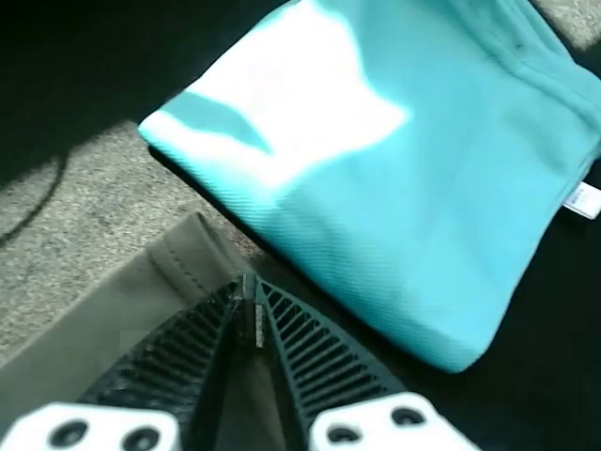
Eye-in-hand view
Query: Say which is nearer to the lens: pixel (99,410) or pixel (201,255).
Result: pixel (99,410)
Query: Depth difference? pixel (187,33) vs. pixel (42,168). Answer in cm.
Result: approximately 2.4 cm
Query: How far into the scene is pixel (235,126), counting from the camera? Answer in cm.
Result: approximately 15.3 cm
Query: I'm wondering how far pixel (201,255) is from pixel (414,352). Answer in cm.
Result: approximately 7.7 cm
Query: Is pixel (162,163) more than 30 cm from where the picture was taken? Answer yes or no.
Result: no
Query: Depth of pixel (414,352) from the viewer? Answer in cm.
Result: approximately 14.2 cm
